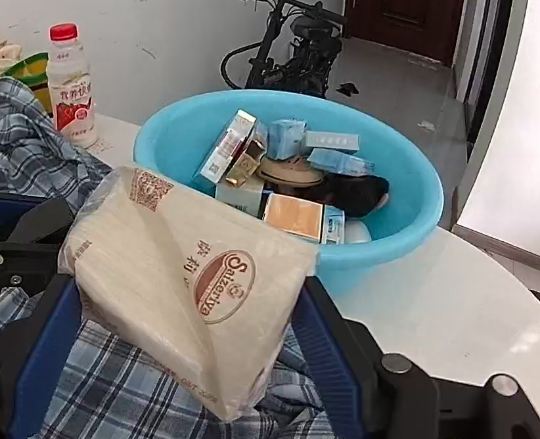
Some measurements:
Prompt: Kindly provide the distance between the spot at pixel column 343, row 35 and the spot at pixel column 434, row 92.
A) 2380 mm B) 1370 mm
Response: B

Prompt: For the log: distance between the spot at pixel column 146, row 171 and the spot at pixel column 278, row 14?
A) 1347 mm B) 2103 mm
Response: A

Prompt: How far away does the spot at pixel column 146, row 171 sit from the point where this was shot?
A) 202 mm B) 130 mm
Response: B

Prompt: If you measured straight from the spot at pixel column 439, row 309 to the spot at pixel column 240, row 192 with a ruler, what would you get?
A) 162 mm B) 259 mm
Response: B

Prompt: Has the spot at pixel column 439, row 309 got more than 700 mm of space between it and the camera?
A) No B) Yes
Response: A

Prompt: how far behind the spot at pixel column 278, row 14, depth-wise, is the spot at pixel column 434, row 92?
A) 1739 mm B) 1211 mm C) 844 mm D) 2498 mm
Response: A

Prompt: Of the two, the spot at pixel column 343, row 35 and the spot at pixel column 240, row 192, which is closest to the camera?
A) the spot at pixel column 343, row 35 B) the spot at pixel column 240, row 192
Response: B

